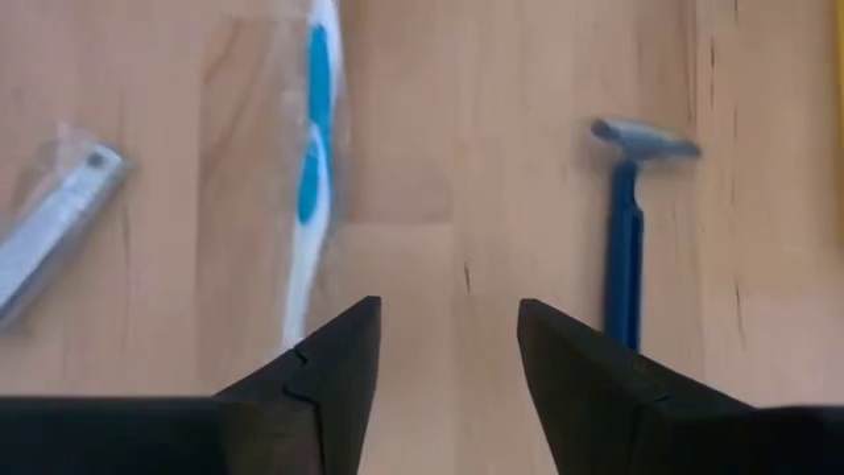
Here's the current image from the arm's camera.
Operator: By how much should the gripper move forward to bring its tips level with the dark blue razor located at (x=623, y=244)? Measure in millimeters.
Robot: approximately 45mm
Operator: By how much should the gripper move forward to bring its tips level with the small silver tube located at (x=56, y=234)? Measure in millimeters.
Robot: approximately 38mm
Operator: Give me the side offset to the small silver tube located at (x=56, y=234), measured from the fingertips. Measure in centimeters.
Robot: 13.3cm left
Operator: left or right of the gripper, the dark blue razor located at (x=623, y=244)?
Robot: right
